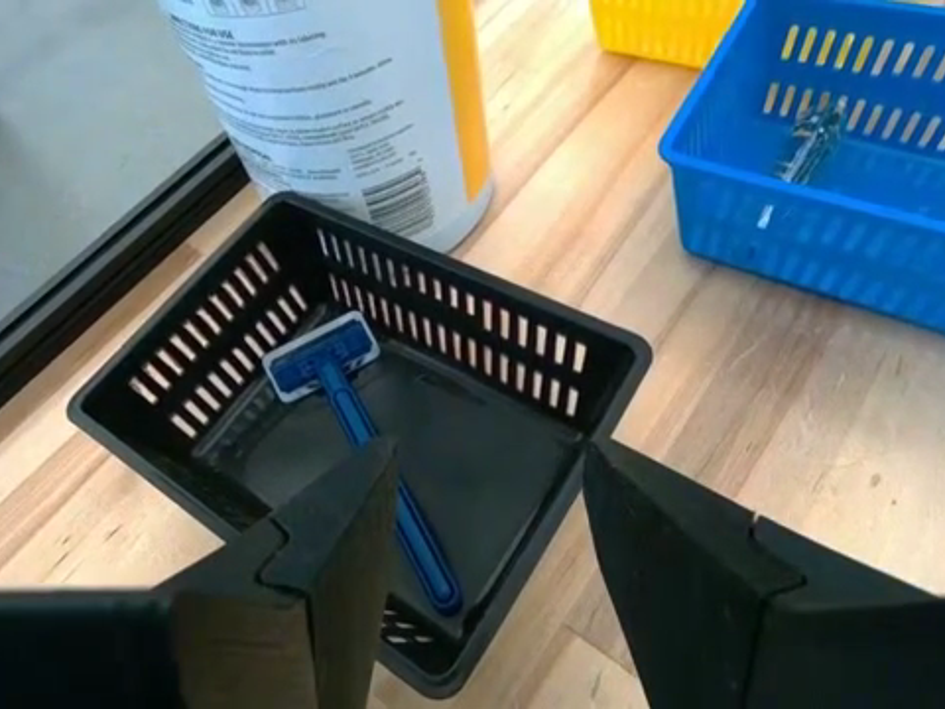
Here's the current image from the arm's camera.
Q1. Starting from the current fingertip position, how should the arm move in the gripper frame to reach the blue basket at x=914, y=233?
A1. right: 0.135 m, up: 0.026 m, forward: 0.097 m

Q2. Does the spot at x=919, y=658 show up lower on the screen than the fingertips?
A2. yes

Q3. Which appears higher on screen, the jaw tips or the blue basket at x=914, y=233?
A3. the blue basket at x=914, y=233

